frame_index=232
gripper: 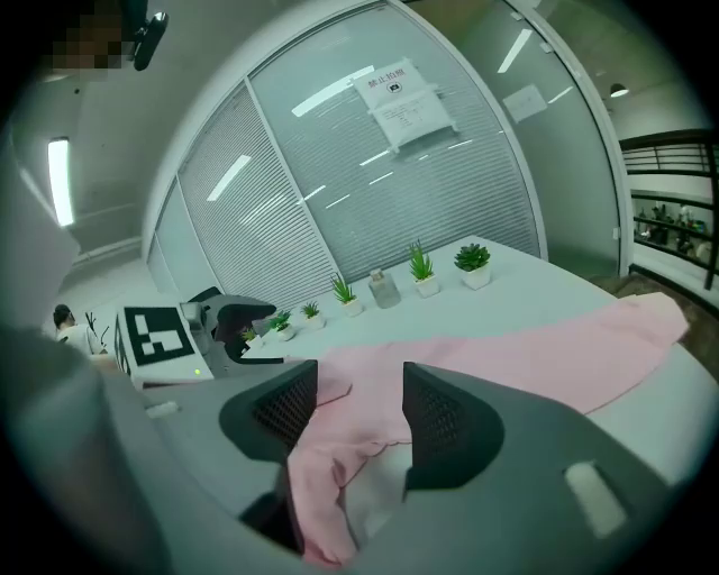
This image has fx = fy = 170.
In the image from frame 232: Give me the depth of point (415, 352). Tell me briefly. 246 millimeters or so.
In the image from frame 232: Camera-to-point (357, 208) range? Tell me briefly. 812 millimeters from the camera.
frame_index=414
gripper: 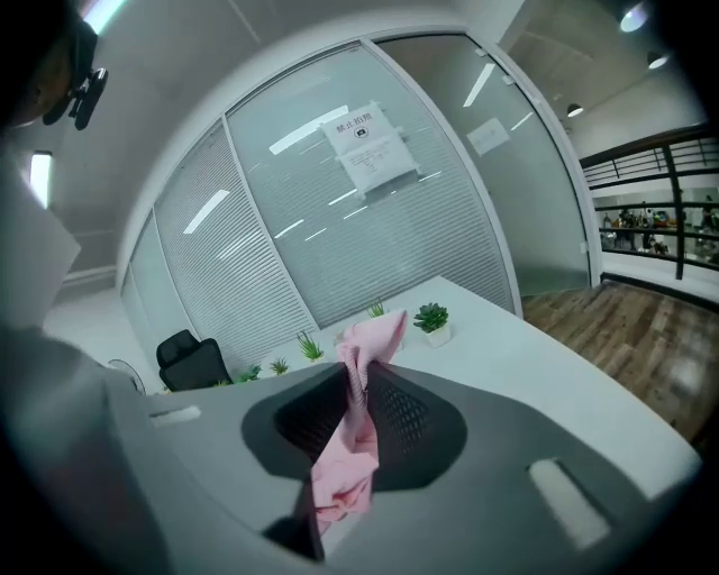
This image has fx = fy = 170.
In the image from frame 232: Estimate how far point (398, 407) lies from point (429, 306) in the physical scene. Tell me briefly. Roughly 226 millimeters.
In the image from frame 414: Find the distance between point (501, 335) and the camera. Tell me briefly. 250 millimeters from the camera.
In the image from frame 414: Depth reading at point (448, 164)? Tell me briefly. Depth: 698 millimeters.
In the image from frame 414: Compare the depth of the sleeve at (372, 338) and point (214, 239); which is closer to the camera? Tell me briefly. The sleeve at (372, 338) is in front.
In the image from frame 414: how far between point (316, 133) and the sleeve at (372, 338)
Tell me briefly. I'd say 1057 millimeters.
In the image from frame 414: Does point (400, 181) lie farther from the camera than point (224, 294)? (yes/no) no
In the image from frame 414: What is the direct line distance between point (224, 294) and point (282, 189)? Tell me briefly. I'd say 782 millimeters.
